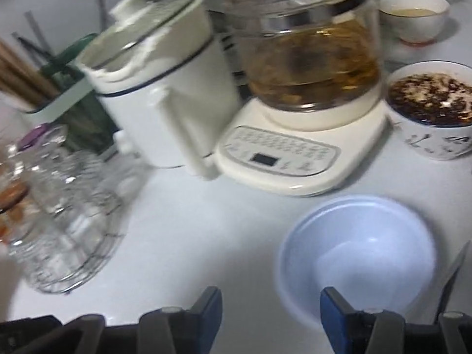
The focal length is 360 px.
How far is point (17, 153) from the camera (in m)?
0.382
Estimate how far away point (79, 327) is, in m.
0.080
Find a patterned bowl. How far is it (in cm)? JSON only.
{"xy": [441, 111], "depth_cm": 37.2}
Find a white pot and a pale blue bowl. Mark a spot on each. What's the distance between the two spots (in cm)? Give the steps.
White pot: at (161, 91), depth ≈ 33.2 cm
Pale blue bowl: at (358, 253), depth ≈ 30.9 cm
Difference in the image plane ≈ 23.8 cm
Depth difference = 33.2 - 30.9 = 2.3 cm
Distance = sqrt(difference in the image plane^2 + depth difference^2) = sqrt(23.8^2 + 2.3^2) = 23.9 cm
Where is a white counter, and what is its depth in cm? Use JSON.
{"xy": [225, 239], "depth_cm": 36.5}
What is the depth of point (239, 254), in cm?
34.7
